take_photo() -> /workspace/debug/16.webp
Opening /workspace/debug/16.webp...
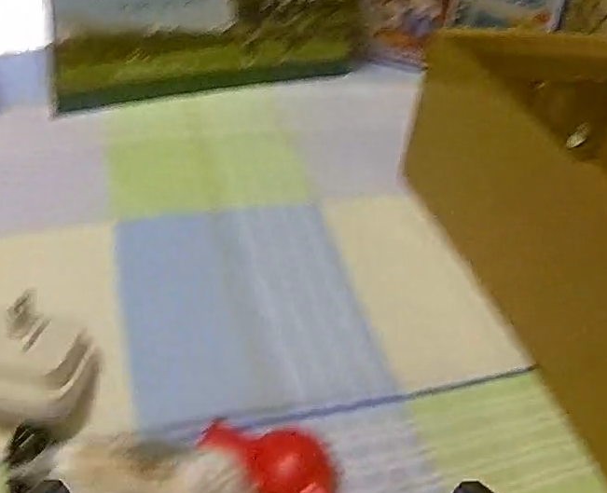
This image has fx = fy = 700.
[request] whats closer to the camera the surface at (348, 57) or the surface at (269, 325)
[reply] The surface at (269, 325), I think.
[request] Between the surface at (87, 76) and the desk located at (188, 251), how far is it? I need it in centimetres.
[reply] Approximately 19.6 cm.
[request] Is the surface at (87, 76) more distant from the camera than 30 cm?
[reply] Yes
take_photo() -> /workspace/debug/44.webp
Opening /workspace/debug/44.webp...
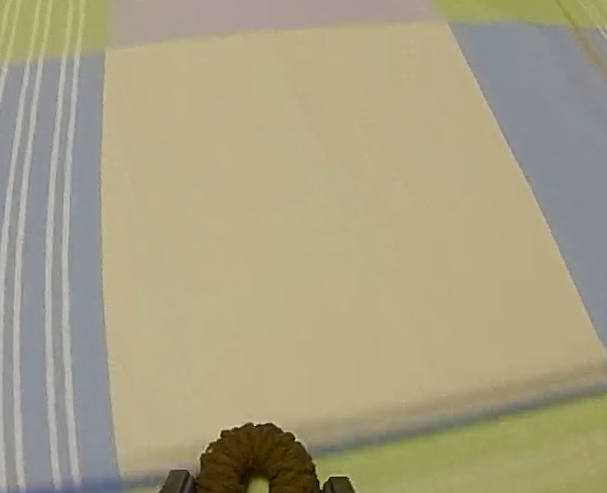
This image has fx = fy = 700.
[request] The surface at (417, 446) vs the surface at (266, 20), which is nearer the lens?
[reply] It looks like the surface at (417, 446) is nearer.
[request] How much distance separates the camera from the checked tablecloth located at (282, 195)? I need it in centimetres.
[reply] Somewhere near 22.5 cm.
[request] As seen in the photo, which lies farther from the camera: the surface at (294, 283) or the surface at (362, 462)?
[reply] The surface at (294, 283) is deeper.
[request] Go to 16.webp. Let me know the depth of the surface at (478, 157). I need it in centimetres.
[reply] Approximately 43.7 cm.
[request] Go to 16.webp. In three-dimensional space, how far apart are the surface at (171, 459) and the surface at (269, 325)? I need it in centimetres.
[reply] Looks like 14.9 cm.
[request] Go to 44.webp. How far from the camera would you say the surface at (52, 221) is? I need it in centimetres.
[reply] Roughly 21.0 cm.
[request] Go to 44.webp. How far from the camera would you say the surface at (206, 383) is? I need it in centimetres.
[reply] About 18.3 cm from the camera.
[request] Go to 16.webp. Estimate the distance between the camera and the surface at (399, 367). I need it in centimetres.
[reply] Close to 39.8 cm.
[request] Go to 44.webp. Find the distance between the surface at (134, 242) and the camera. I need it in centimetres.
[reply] Its depth is about 20.8 cm.
